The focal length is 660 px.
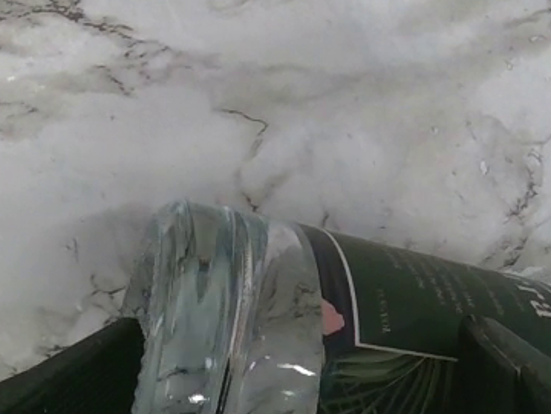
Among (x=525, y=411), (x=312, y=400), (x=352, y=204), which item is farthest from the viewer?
(x=352, y=204)

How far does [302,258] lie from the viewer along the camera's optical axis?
14.3 centimetres

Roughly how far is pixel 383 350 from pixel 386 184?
97mm

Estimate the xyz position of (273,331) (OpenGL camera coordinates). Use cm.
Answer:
(0.0, -2.5, -13.3)

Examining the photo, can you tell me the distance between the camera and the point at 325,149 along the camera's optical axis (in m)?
0.216

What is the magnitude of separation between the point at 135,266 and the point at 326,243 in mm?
79

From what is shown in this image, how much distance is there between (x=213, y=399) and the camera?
131 mm

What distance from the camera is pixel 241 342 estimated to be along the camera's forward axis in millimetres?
132

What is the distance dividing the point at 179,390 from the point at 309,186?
10.0cm

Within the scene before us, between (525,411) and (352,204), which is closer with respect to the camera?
(525,411)

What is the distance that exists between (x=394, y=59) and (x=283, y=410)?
0.127 m

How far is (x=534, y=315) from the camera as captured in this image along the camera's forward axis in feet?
0.504

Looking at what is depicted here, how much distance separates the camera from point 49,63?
0.193 metres

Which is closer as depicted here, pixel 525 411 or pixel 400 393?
pixel 525 411

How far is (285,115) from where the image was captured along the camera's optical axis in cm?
21.1

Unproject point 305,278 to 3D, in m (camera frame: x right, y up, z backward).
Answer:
(0.007, -0.015, -0.140)

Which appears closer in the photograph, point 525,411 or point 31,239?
point 525,411

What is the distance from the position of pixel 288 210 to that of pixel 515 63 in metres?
0.094

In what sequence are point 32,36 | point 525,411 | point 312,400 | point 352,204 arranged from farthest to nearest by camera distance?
point 352,204, point 32,36, point 312,400, point 525,411

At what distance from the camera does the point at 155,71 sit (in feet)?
0.656

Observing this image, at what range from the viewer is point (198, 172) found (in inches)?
8.17

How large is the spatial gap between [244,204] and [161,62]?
0.161 ft

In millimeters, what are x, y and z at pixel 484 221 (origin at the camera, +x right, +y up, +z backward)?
(76, -5, -233)
